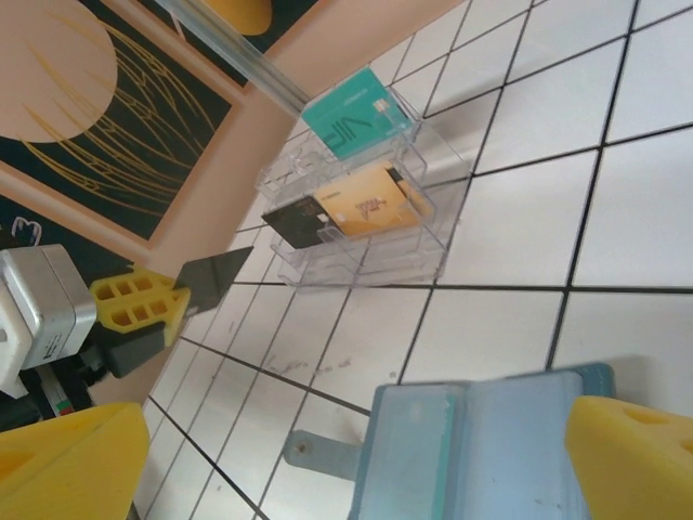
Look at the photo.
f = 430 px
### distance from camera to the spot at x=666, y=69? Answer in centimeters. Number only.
25.8

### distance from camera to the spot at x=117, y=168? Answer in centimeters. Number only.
69.7

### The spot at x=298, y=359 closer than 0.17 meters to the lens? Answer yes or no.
No.

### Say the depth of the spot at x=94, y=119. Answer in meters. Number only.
0.680

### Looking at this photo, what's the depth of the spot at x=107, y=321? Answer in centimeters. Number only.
24.0

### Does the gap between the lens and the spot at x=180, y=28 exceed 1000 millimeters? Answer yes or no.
No.

